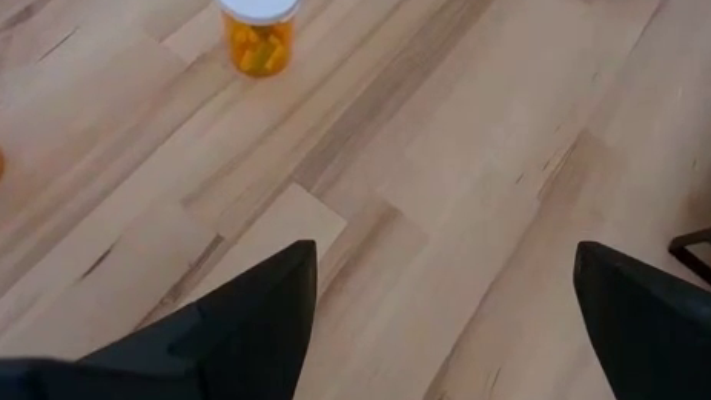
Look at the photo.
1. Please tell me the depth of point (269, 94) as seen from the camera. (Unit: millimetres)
321 mm.
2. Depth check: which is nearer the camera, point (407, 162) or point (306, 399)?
Point (306, 399).
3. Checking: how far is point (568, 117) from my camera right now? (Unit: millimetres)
350 mm.
